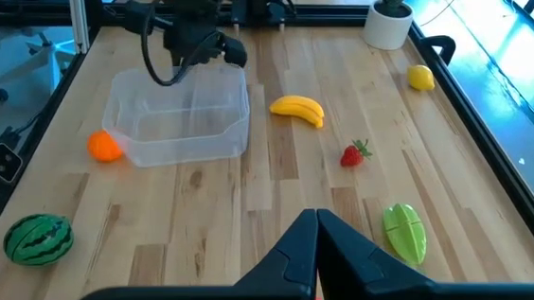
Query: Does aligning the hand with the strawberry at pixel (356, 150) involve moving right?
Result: yes
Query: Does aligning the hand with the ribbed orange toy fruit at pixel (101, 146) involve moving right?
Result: no
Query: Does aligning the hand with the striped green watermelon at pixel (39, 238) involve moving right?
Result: no
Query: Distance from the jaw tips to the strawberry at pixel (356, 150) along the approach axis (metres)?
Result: 0.361 metres
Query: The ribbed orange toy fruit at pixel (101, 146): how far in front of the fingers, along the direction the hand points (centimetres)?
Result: 32.6 centimetres
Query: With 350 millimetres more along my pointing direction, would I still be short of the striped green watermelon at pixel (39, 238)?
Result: no
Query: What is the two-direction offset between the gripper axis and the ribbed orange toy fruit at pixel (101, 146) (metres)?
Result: left 0.278 metres, then down 0.066 metres
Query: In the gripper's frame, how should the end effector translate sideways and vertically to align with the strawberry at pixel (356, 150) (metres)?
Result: right 0.095 metres, then down 0.084 metres
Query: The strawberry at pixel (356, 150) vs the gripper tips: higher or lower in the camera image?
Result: higher
